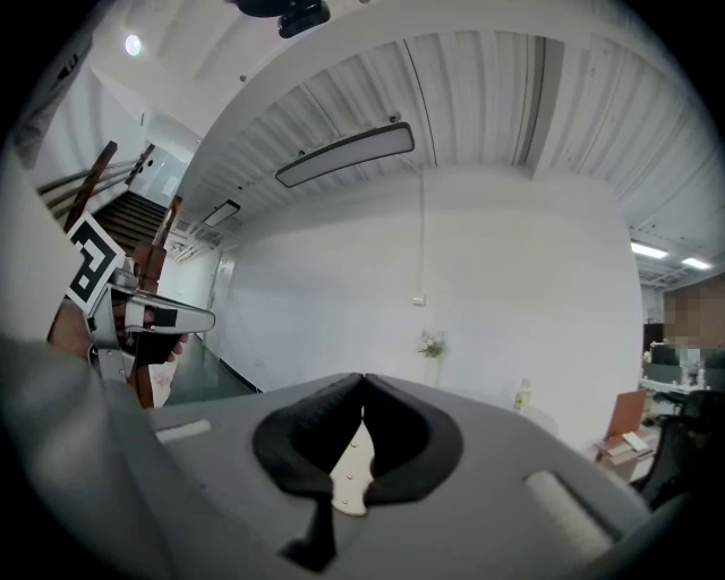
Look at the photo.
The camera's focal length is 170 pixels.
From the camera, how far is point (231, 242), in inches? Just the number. 112.3
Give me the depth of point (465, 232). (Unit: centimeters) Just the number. 110.3
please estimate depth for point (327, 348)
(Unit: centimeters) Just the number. 138.1
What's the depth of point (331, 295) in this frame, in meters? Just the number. 1.477
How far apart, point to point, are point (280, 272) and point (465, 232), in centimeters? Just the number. 187.8
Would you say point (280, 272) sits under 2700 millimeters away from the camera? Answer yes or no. yes
